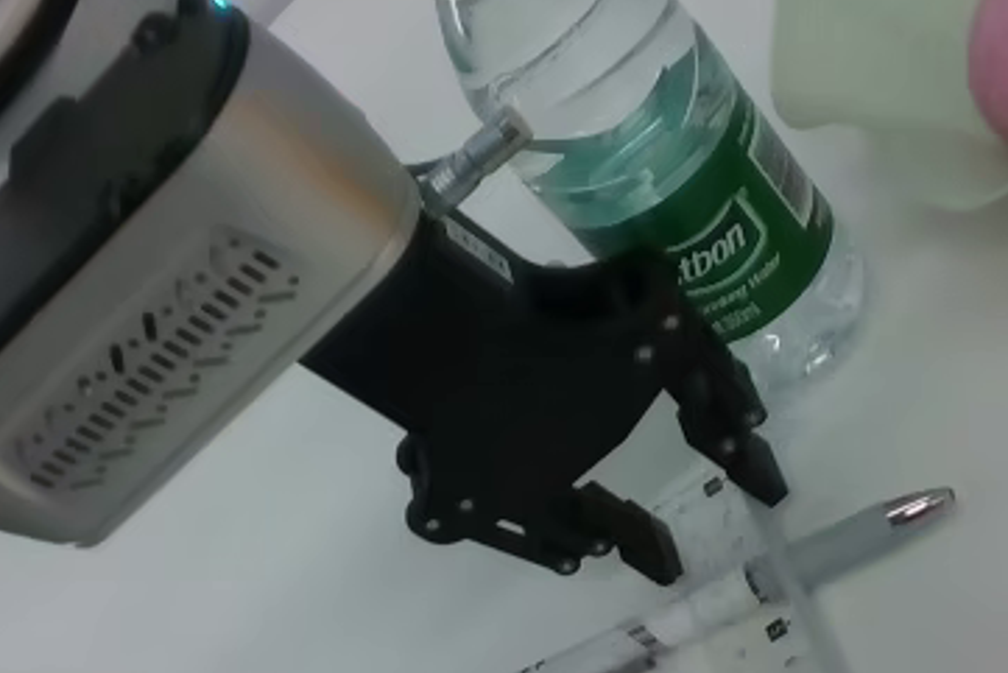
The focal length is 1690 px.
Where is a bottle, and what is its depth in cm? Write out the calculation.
Location: (651, 152)
Endpoints: (521, 172), (704, 34)
Apparent size = sqrt((704 - 521)^2 + (172 - 34)^2) = 229 px
Real size ≈ 5.7 cm
Distance = focal length * real size / apparent size = 1690 * 5.7 / 229 = 42.1 cm
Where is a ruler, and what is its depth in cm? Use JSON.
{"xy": [780, 671], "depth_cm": 42.2}
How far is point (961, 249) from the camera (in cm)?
46.8
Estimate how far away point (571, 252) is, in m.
0.579
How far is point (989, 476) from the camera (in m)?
0.419
